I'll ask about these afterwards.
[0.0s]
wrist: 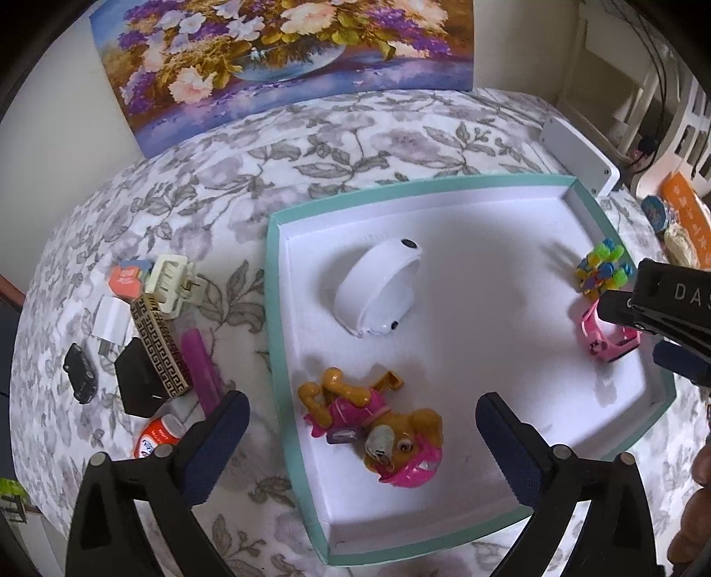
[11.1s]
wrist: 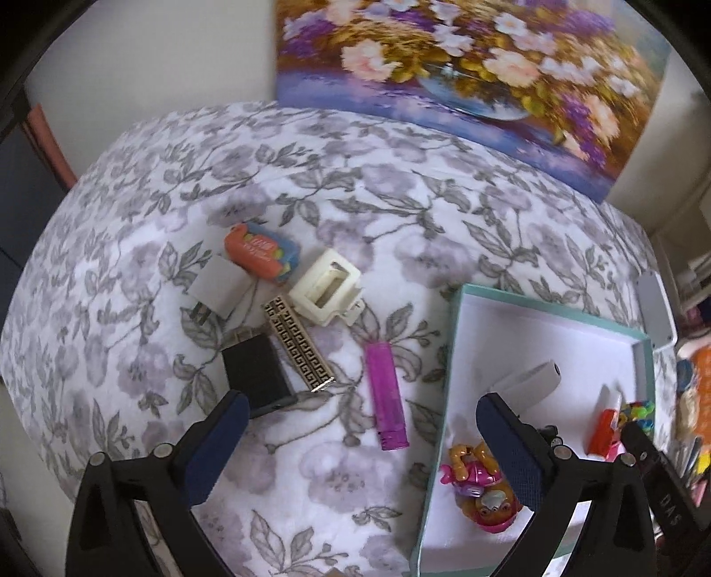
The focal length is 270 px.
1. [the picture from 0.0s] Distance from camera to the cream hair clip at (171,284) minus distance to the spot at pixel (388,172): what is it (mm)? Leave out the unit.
-50
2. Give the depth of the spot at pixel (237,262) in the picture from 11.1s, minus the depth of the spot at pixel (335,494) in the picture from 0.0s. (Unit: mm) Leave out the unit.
87
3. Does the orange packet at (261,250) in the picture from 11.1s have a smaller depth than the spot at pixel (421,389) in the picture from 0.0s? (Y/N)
N.
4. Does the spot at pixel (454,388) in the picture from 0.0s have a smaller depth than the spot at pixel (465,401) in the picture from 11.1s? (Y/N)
Y.
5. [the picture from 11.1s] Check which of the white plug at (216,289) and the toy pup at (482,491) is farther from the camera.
white plug
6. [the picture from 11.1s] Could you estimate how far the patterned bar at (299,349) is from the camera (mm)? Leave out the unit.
192
